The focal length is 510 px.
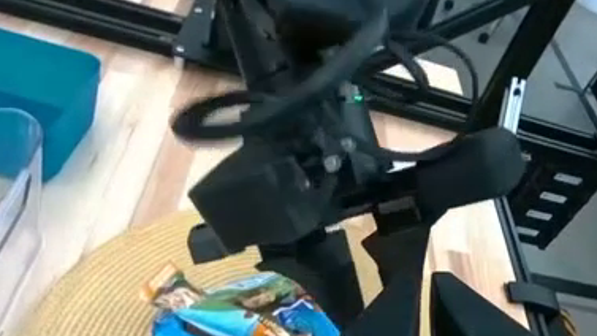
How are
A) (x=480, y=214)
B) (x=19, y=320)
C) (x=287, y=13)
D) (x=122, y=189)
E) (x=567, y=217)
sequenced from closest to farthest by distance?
(x=287, y=13)
(x=19, y=320)
(x=122, y=189)
(x=480, y=214)
(x=567, y=217)

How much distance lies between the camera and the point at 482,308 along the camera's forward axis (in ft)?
0.263

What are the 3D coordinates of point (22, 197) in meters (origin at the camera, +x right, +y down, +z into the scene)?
(-0.182, 0.021, 0.374)

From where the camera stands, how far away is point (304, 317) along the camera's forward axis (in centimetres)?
41.0

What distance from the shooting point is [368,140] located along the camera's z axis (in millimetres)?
261

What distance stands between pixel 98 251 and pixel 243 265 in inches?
4.63

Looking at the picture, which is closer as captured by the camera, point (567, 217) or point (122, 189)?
point (122, 189)

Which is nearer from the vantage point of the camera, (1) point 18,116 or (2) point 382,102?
(1) point 18,116

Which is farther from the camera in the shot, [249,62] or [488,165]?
[249,62]

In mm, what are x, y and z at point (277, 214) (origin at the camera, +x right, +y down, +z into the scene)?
(-8, 19, 214)

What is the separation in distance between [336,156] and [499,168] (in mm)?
72

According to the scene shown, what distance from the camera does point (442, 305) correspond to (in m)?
0.085

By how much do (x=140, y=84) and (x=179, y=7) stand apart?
192 mm

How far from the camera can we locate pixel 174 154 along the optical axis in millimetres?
561

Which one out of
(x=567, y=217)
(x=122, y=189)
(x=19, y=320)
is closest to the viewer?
(x=19, y=320)

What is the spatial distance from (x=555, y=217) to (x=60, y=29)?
2.488ft

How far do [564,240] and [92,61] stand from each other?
197.7 centimetres

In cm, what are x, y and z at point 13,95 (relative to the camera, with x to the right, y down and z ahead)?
(-28.0, -7.0, 56.8)

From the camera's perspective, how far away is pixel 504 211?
61.6cm

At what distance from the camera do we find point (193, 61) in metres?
0.666

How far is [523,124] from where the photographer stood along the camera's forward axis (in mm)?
750

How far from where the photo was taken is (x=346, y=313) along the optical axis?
28.0 cm

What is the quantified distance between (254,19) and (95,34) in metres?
0.514
